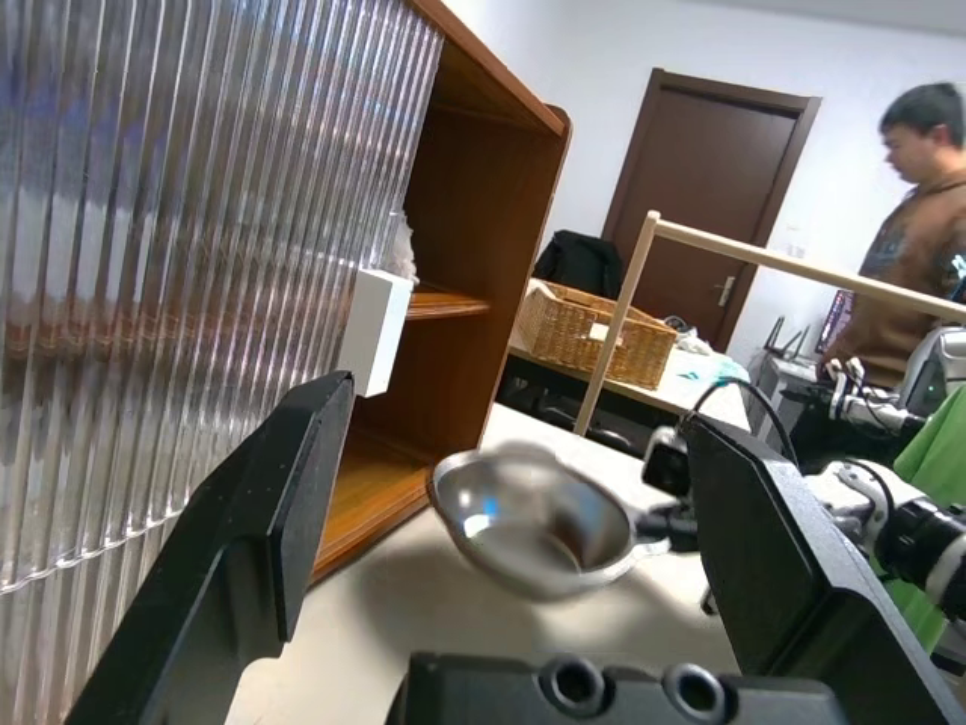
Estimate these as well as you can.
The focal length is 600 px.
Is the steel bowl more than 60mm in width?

yes

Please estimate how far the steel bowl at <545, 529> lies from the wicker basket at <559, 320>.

Looks like 773mm.

